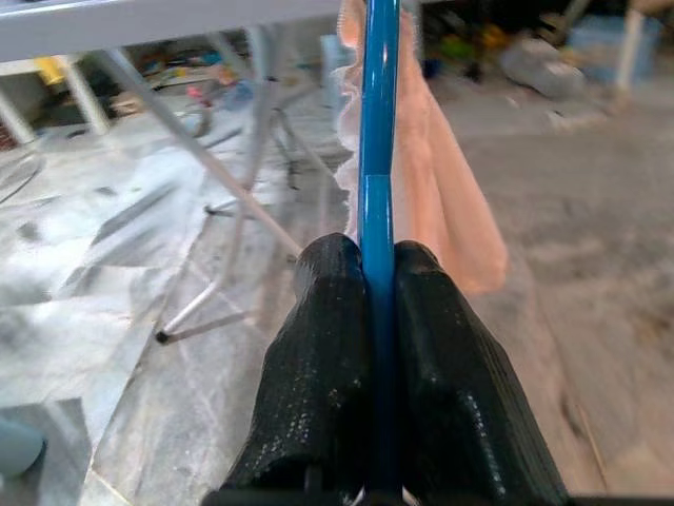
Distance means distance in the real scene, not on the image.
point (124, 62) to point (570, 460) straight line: 102.1 centimeters
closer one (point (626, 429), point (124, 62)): point (124, 62)
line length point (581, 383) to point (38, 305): 141.6 centimeters
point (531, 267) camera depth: 108.3 centimeters
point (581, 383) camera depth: 85.7 centimeters
